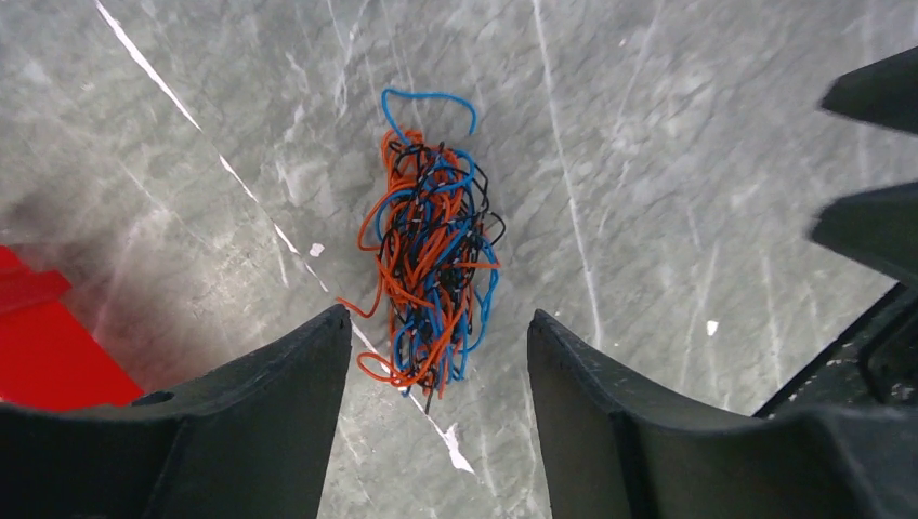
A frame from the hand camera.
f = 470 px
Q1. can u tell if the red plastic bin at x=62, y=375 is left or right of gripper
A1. left

